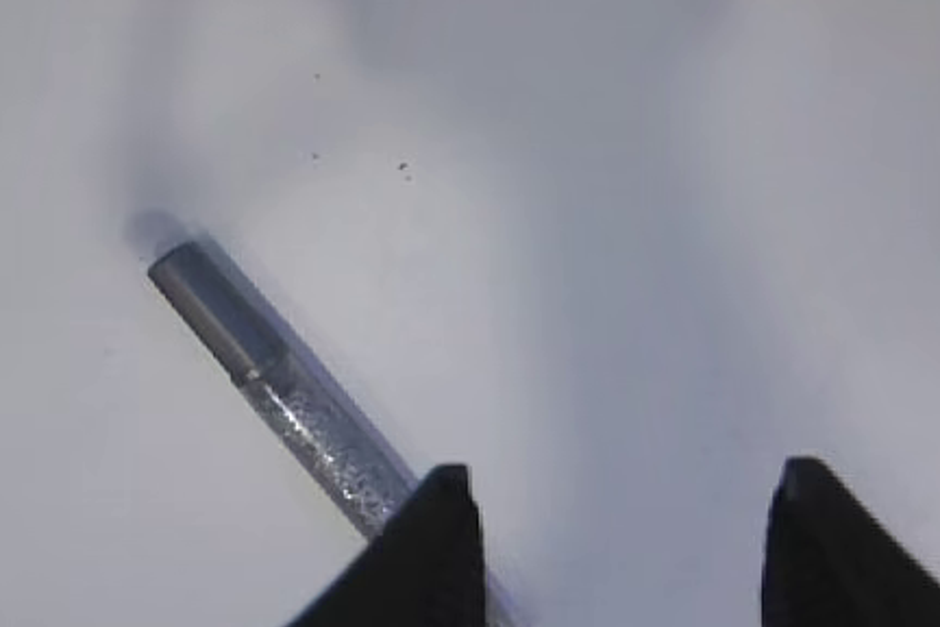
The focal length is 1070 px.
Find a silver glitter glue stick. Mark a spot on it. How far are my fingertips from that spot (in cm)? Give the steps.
Where the fingertips would meet: pixel (621, 492), depth: about 12.1 cm
Silver glitter glue stick: pixel (334, 445), depth: about 24.7 cm
Ahead = object depth - fingertip depth = 24.7 - 12.1 = 12.6 cm
Right of the fingertips: about -6.8 cm
Down from the fingertips: about 1.5 cm
Distance = sqrt(ahead^2 + right^2 + down^2) = sqrt(12.6^2 + (-6.8)^2 + 1.5^2) = 14.4 cm
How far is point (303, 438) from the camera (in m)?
0.244
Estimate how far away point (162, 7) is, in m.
0.227
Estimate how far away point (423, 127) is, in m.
0.243
